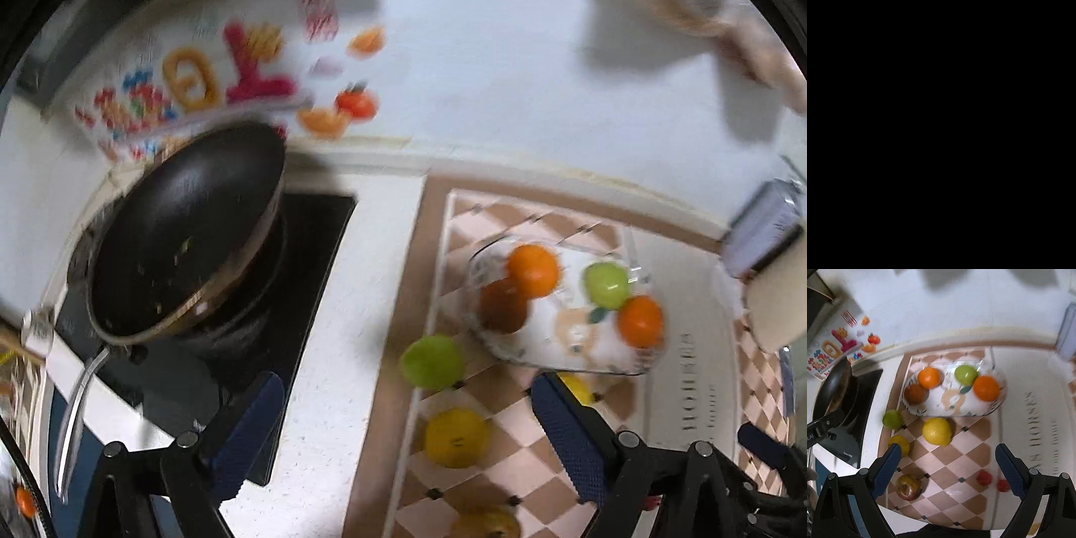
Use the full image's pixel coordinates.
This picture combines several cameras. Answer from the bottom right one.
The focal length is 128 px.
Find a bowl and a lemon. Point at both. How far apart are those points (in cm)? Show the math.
Bowl: pixel (1002, 391), depth: about 27.5 cm
Lemon: pixel (937, 431), depth: about 25.6 cm
Offset across the image: about 17.2 cm
Depth offset = 27.5 - 25.6 = 1.9 cm
Total distance = sqrt(offset across the image^2 + depth offset^2) = sqrt(17.2^2 + 1.9^2) = 17.3 cm
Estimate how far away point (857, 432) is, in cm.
36.8
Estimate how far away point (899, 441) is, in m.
0.276
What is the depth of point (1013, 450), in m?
0.245
